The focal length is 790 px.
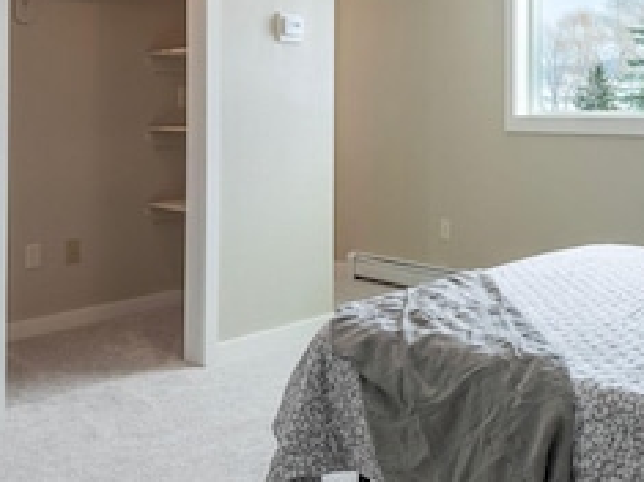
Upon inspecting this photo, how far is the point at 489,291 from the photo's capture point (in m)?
2.13

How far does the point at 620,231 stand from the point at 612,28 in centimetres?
105

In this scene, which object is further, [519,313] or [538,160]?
[538,160]

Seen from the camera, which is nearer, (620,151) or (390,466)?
(390,466)

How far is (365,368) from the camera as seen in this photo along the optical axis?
1.84 metres

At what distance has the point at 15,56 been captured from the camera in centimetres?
397

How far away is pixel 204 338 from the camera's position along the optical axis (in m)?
3.59

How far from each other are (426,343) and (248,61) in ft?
7.06

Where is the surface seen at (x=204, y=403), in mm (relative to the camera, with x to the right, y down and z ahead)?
(-416, 583, 3173)

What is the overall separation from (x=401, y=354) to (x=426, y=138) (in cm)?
305

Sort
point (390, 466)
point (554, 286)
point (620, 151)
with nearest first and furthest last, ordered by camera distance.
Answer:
point (390, 466), point (554, 286), point (620, 151)

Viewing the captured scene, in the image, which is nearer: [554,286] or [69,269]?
[554,286]

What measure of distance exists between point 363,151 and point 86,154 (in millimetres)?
1705

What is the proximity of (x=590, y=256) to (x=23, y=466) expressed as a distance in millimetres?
1929

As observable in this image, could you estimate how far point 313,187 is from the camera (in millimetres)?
3939

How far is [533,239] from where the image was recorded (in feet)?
13.8

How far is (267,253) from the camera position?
3792mm

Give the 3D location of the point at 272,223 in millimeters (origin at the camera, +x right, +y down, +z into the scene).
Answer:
(-212, -103, 3791)

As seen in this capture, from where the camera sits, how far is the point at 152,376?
11.5 feet

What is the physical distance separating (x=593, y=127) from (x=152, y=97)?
2413 millimetres

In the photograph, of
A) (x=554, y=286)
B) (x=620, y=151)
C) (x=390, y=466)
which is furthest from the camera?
(x=620, y=151)

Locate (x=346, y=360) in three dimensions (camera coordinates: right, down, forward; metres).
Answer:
(0.07, 0.26, 1.89)

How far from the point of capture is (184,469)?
2.64 metres
